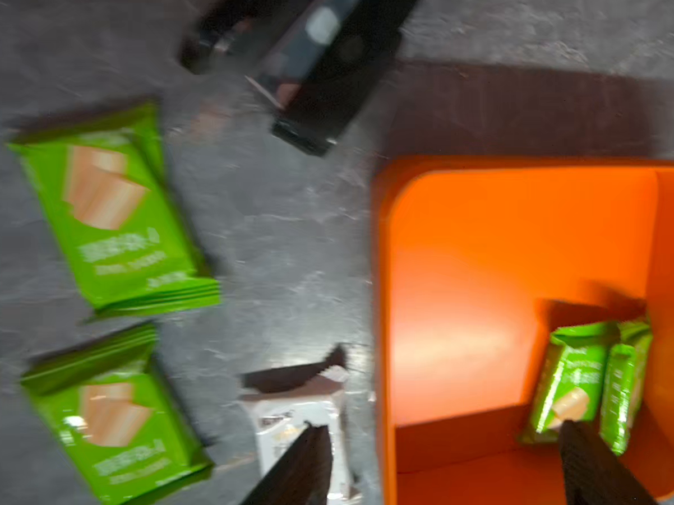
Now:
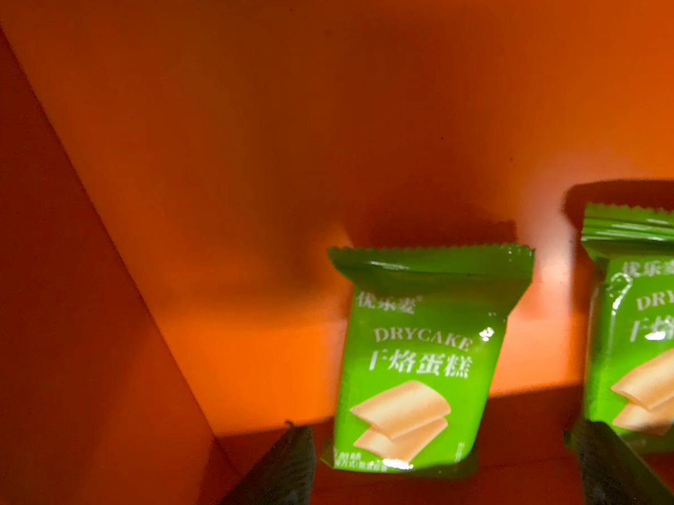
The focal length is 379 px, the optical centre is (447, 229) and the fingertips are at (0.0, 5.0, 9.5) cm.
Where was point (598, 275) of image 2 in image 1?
[556, 351]
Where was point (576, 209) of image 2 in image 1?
[551, 319]
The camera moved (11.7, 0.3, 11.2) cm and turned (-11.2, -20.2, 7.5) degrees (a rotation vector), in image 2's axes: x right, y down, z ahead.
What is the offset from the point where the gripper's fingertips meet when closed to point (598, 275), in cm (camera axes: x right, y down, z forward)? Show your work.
Same point in image 1: (556, 351)
Lens distortion: small
Without the rotation = (556, 351) rotated by (11.2, 20.2, -7.5) degrees = (729, 261)
Shift in x = 729 - 598 = 131 px
Pixels from centre = 729 - 447 = 282 px
Depth = (focal length * move right - pixels from centre * move ahead) / shift = (379 * 11.7 - 282 * 11.2) / 131 = (4434.3 - 3158.4) / 131 = 1275.9 / 131 = 9.7 cm
Right of the camera = (x - centre x) * depth / focal length = (598 - 447) * 9.7 / 379 = 3.9 cm
Down from the camera = (y - centre y) * depth / focal length = (275 - 229) * 9.7 / 379 = 1.2 cm
Offset = (right, down, depth) - fingertips = (3.9, 1.2, 9.7) - (0.0, 5.0, 9.5) = (3.9, -3.8, 0.2) cm
Would the fingertips close on that exact spot? no
